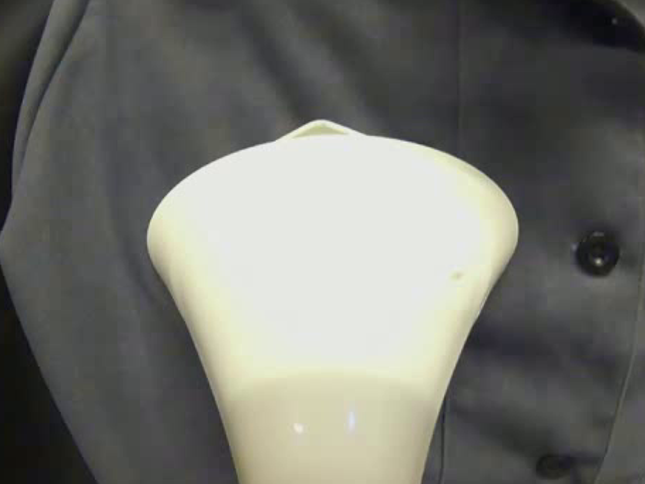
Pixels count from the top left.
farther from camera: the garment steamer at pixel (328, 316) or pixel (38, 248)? It would be pixel (38, 248).
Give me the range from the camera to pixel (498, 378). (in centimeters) The depth is 16.4cm.
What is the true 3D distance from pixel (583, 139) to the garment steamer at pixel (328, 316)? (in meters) Roughly 0.120m.
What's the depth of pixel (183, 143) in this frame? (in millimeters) Somewhere near 180mm.
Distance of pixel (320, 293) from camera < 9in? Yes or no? yes
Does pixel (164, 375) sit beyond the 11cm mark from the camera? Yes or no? yes
